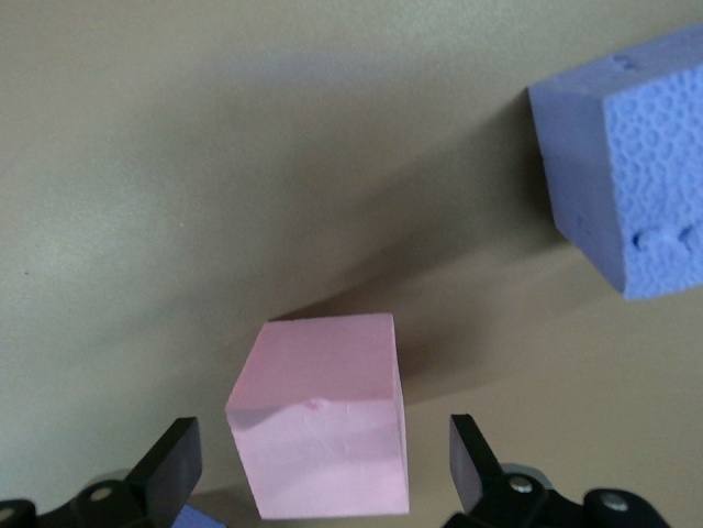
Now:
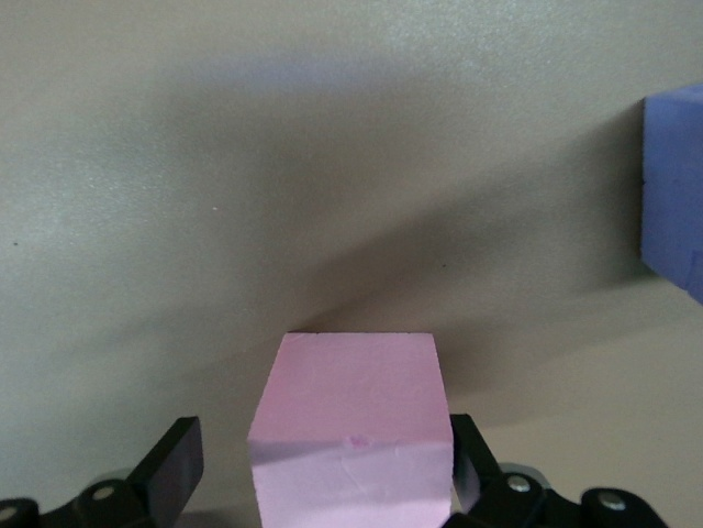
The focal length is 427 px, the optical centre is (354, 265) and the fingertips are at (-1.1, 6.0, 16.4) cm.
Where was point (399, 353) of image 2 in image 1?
[360, 331]
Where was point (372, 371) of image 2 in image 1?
[333, 348]
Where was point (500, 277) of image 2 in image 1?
[439, 255]
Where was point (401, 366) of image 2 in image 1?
[358, 342]
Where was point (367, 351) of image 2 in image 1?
[332, 332]
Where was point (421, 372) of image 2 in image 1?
[376, 345]
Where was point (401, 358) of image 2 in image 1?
[361, 335]
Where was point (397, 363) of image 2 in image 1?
[355, 340]
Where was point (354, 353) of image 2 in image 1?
[320, 334]
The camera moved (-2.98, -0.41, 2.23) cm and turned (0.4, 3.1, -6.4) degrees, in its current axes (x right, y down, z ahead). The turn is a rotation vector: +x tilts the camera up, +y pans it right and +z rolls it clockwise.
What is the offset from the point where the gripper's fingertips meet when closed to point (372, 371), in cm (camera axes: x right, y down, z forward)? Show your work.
Same point in image 1: (333, 348)
Lens distortion: small
Without the rotation = (333, 348) rotated by (-0.4, -3.1, 6.4) degrees = (300, 347)
Shift in x = 300 - 372 = -72 px
Pixels from centre = 300 - 354 = -54 px
Depth = (focal length * move right - pixels from centre * move ahead) / shift = (427 * (-2.98) - (-54) * 2.23) / (-72) = (-1272.46 - (-120.42)) / (-72) = -1152.04 / (-72) = 16.0 cm
Right of the camera = (x - centre x) * depth / focal length = (372 - 354) * 16.0 / 427 = 0.7 cm
Down from the camera = (y - centre y) * depth / focal length = (371 - 265) * 16.0 / 427 = 4.0 cm
Offset = (right, down, depth) - fingertips = (0.7, 4.0, 16.0) - (-1.1, 6.0, 16.4) = (1.8, -2.0, -0.4) cm
Between the fingers? no
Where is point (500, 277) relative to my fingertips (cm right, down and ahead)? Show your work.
Same point in image 1: (439, 255)
Lens distortion: small
Without the rotation = (439, 255) rotated by (-0.4, -3.1, 6.4) degrees = (416, 266)
Shift in x = 416 - 500 = -84 px
Pixels from centre = 416 - 354 = 62 px
Depth = (focal length * move right - pixels from centre * move ahead) / shift = (427 * (-2.98) - 62 * 2.23) / (-84) = (-1272.46 - 138.26) / (-84) = -1410.72 / (-84) = 16.8 cm
Right of the camera = (x - centre x) * depth / focal length = (500 - 354) * 16.8 / 427 = 5.7 cm
Down from the camera = (y - centre y) * depth / focal length = (277 - 265) * 16.8 / 427 = 0.5 cm
Offset = (right, down, depth) - fingertips = (5.7, 0.5, 16.8) - (-1.1, 6.0, 16.4) = (6.8, -5.5, 0.4) cm
Between the fingers? no
